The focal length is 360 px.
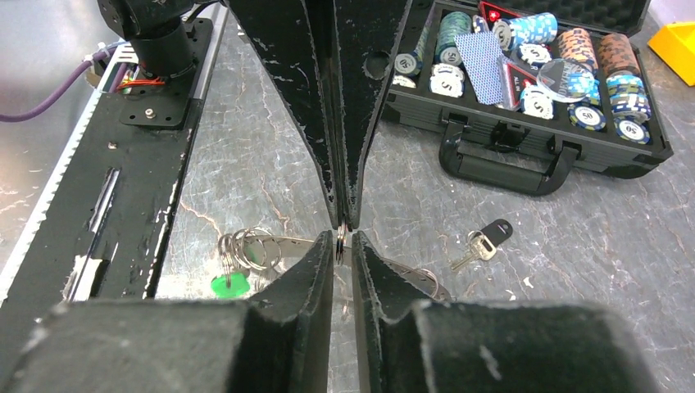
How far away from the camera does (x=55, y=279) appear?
0.310m

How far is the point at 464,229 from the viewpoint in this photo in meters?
0.368

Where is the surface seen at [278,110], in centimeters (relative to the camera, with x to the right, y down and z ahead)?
(-8.2, -10.6, 43.1)

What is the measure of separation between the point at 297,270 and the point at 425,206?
0.296 meters

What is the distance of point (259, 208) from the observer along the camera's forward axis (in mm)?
364

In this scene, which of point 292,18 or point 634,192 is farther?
point 634,192

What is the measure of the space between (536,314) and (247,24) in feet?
0.308

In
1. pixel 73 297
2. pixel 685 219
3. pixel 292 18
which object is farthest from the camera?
pixel 685 219

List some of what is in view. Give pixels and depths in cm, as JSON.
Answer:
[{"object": "black-headed key", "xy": [483, 240], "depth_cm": 36.1}]

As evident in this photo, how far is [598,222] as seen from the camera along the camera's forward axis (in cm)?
38.5

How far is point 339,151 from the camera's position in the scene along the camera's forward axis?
12.9cm

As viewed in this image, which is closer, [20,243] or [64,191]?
[20,243]

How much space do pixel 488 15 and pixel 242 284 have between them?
0.448 metres

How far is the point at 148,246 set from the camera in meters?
0.334

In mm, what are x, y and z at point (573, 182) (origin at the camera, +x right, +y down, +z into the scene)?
(265, -18, 410)

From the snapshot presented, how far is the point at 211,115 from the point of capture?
42.0cm

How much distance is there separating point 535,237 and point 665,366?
0.490 feet

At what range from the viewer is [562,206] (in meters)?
0.391
